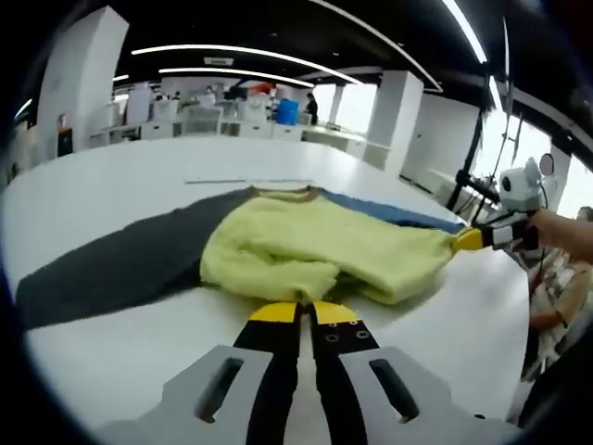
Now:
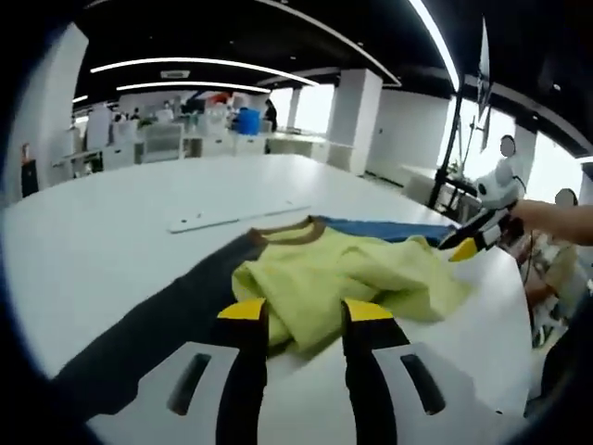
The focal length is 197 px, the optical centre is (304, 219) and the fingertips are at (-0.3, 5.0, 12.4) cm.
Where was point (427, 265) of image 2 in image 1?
[421, 249]
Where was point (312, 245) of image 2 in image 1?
[301, 205]
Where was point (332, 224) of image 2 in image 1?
[328, 196]
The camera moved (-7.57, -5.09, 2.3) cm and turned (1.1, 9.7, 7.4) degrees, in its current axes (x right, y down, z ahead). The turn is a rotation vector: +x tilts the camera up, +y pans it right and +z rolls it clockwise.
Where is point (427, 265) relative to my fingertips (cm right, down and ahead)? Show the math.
Match in image 1: (421, 249)
Lens distortion: too large to triangulate
Depth ≈ 26.8 cm
Right of the camera ≈ 20.0 cm
Down from the camera ≈ 7.5 cm
From the fingertips = (right, down, depth) − fingertips = (20.0, 7.5, 26.8) − (-0.3, 5.0, 12.4) = (20.3, 2.5, 14.4) cm
Between the fingers? no
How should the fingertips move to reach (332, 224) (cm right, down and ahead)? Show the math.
Match in image 1: (328, 196)
Lens distortion: small
Corrected for the turn = (328, 196) rotated by (-1.1, -9.7, -7.4) degrees = (292, 199)
Shift in x = 292 − 332 = -40 px
Pixels from centre = 292 − 304 = -12 px
Depth = (focal length × move right − pixels from centre × move ahead) ÷ shift = (197 × (-7.57) − (-12) × 2.3) ÷ (-40) = (-1491.29 − (-27.6)) ÷ (-40) = -1463.69 ÷ (-40) = 36.6 cm
Right of the camera = (x − centre x) × depth ÷ focal length = (332 − 304) × 36.6 ÷ 197 = 5.2 cm
Down from the camera = (y − centre y) × depth ÷ focal length = (224 − 219) × 36.6 ÷ 197 = 0.9 cm
From the fingertips = (right, down, depth) − fingertips = (5.2, 0.9, 36.6) − (-0.3, 5.0, 12.4) = (5.5, -4.1, 24.2) cm
Between the fingers? no
